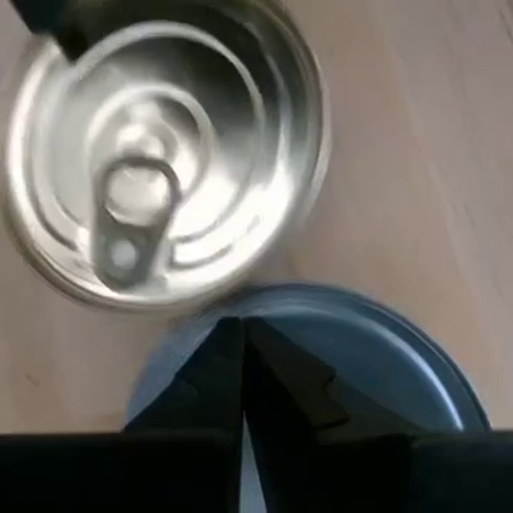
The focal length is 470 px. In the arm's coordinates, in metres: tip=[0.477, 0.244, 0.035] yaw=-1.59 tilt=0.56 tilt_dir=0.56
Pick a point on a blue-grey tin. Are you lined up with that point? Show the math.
Blue-grey tin: pixel (365, 349)
Going straight down, the gripper lands at: (272, 330)
Gap right in the picture ≈ 0.026 m
Gap up in the picture ≈ -0.003 m
Picture right, in the arm's axes = (cos(yaw), sin(yaw)) = (cos(-1.59), sin(-1.59)) = (-0.019, -1.000)
Picture up, in the arm's axes = (-sin(yaw), cos(yaw)) = (1.000, -0.019)
Move = gap right × picture right + gap up × picture up = 0.026 × (-0.019, -1.000) + (-0.003) × (1.000, -0.019) = (-0.003, -0.026) m
Goal = tip + move = (0.477, 0.244) + (-0.003, -0.026) = (0.474, 0.218) m
Length of the move = √((-0.003)² + (-0.026)²) = 0.026 m
Lined up (within 0.02 m)? 0.026 ≥ 0.02, so no
